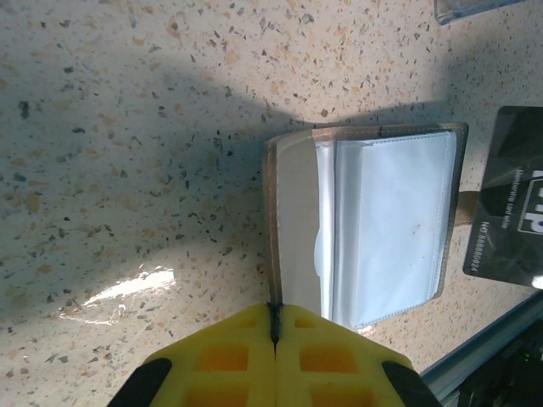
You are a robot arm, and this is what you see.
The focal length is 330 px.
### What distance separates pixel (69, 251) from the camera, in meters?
Estimated at 0.10 meters.

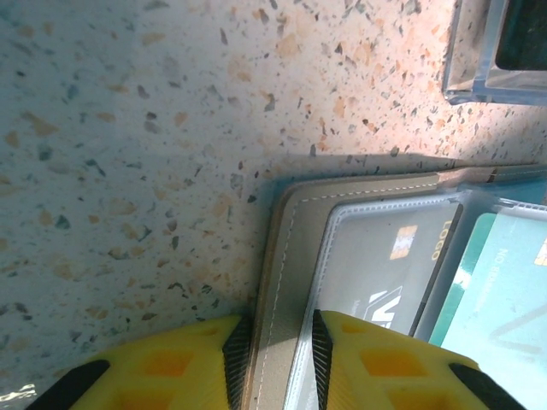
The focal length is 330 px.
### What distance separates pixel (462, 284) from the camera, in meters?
Estimated at 0.12 meters.

